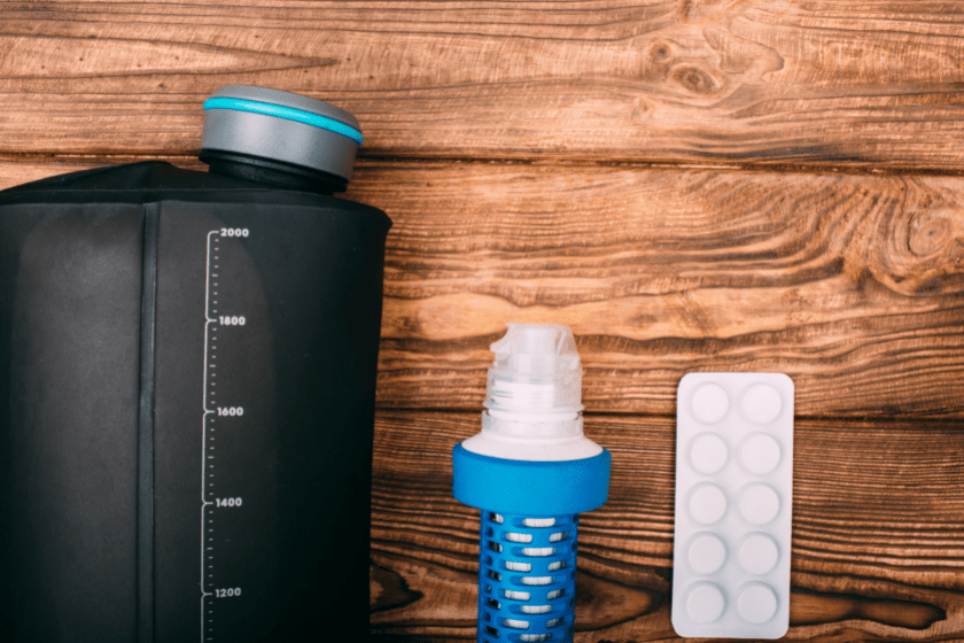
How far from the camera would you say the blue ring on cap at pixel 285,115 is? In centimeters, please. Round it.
Around 21 cm
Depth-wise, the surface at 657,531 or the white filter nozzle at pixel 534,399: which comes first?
The white filter nozzle at pixel 534,399
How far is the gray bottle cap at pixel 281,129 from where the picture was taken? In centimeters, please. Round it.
Around 21 cm
